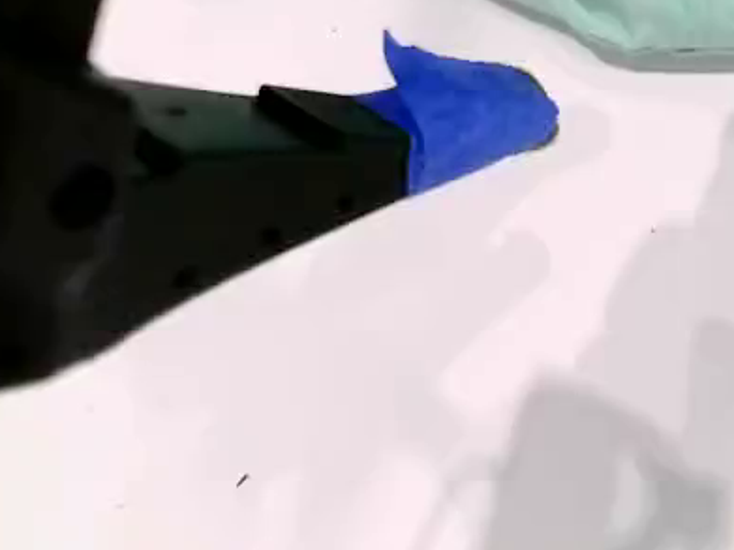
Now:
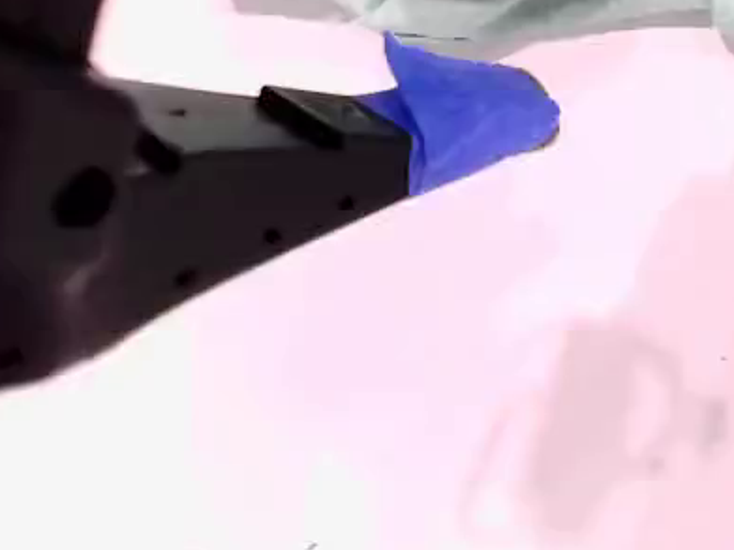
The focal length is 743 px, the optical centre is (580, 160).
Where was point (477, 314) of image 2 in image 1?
[412, 270]
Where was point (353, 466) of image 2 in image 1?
[275, 441]
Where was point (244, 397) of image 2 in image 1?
[167, 382]
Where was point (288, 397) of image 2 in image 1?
[213, 377]
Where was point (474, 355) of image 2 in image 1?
[406, 311]
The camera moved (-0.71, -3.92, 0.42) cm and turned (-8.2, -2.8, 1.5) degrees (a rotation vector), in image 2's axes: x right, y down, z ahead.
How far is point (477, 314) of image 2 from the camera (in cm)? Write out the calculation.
Same point in image 1: (412, 270)
Lens distortion: small
With the camera's turn undone = (412, 270) rotated by (8.2, 2.8, -1.5) degrees = (453, 166)
Parallax in y = 166 − 314 = -148 px
Pixels from centre = 166 − 160 = 6 px
Depth = (focal length × move down − pixels from centre × move ahead) ÷ parallax = (743 × (-3.92) − 6 × 0.42) ÷ (-148) = (-2912.56 − 2.52) ÷ (-148) = -2915.08 ÷ (-148) = 19.7 cm
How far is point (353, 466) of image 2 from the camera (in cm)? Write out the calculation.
Same point in image 1: (275, 441)
Lens distortion: small
With the camera's turn undone = (275, 441) rotated by (8.2, 2.8, -1.5) degrees = (334, 328)
Parallax in y = 328 − 466 = -138 px
Pixels from centre = 328 − 160 = 168 px
Depth = (focal length × move down − pixels from centre × move ahead) ÷ parallax = (743 × (-3.92) − 168 × 0.42) ÷ (-138) = (-2912.56 − 70.56) ÷ (-138) = -2983.12 ÷ (-138) = 21.6 cm
